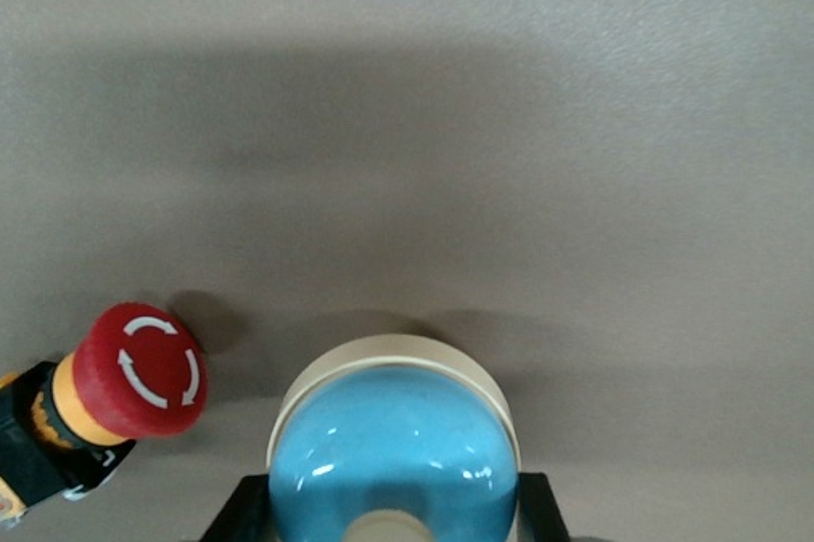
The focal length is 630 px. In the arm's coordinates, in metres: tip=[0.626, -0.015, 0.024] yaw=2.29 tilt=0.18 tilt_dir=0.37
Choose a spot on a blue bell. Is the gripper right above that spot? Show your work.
Blue bell: pixel (394, 491)
Where the gripper would land: (393, 500)
Offset right in the image ≈ 0.005 m
Offset up in the image ≈ 0.027 m
Image right, in the arm's axes = (cos(yaw), sin(yaw)) = (cos(2.29), sin(2.29)) = (-0.659, 0.752)
Image up, in the arm's axes = (-sin(yaw), cos(yaw)) = (-0.752, -0.659)
Move = offset right × image right + offset up × image up = 0.005 × (-0.659, 0.752) + 0.027 × (-0.752, -0.659) = (-0.024, -0.014) m
New position = tip + move = (0.626, -0.015) + (-0.024, -0.014) = (0.602, -0.029) m
Distance to move = √((-0.024)² + (-0.014)²) = 0.028 m
Lined up (within 0.02 m)? 0.028 ≥ 0.02, so no
